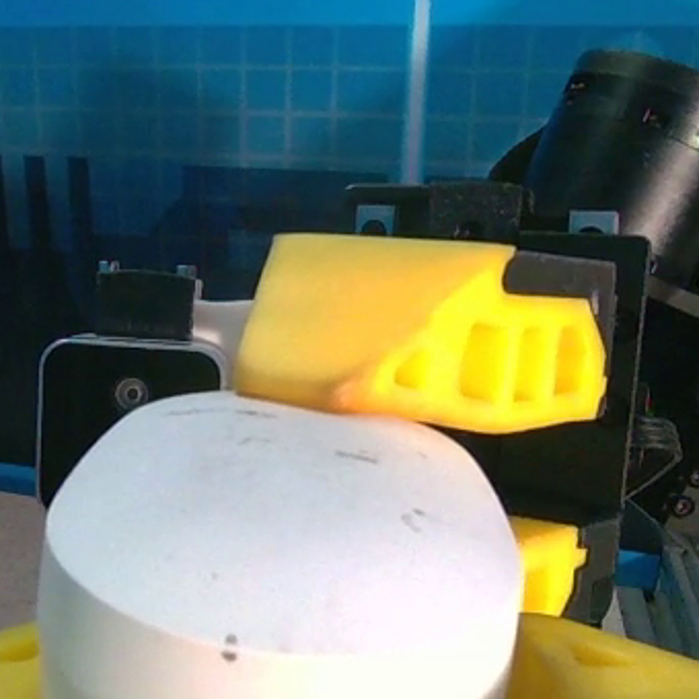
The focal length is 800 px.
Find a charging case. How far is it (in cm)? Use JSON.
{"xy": [282, 589], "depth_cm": 5.6}
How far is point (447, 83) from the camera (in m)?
0.605
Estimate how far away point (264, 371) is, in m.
0.093
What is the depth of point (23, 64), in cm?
68.3
